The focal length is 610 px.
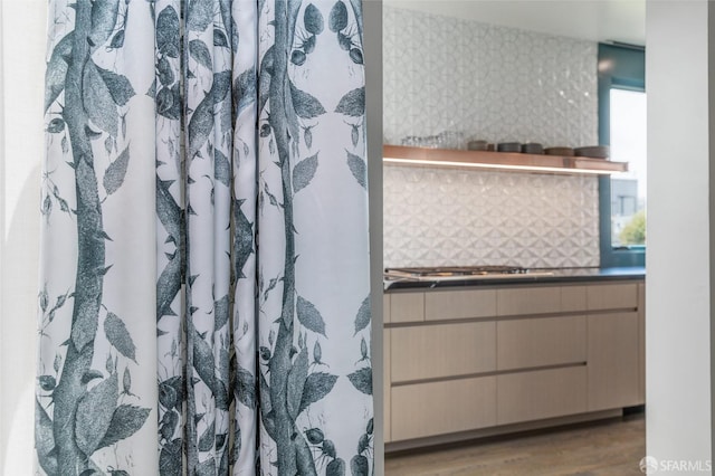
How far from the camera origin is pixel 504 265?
12.9 feet

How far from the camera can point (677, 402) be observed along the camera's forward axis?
1.61 metres

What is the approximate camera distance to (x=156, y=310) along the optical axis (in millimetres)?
979

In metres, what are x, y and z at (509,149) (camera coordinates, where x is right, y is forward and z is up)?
(0.95, 3.79, 0.55)

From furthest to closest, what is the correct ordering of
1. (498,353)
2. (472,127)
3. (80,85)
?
(472,127)
(498,353)
(80,85)

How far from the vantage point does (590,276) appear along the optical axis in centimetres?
351

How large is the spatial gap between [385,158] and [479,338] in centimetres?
109

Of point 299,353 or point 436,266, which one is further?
point 436,266

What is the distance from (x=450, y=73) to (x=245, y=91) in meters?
3.01

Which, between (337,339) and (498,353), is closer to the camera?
(337,339)

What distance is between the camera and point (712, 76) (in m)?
1.55

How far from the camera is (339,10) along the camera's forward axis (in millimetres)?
1075

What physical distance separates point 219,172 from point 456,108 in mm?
3037

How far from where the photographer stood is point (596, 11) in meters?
3.73

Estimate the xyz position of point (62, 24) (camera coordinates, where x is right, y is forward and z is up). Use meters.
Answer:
(-0.45, 0.92, 0.32)

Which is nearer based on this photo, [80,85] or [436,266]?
[80,85]

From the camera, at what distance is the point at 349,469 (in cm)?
105

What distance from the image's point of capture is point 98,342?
3.05ft

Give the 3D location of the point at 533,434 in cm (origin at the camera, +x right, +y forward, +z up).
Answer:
(98, 338, -109)

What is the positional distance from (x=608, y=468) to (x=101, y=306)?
8.71 feet

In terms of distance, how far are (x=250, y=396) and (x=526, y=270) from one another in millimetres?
2970

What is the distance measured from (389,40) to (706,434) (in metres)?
2.77

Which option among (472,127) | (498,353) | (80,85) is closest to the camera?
(80,85)
